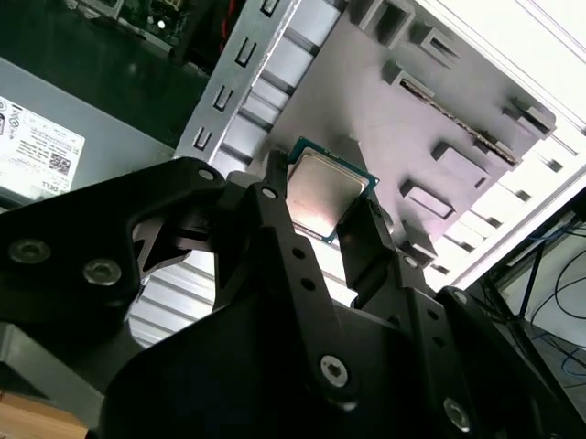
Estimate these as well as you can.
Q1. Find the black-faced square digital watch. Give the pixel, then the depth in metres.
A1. No black-faced square digital watch in view, so I can't say.

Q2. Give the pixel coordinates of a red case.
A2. This photo doesn't show any red case.

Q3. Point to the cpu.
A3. (328, 182)

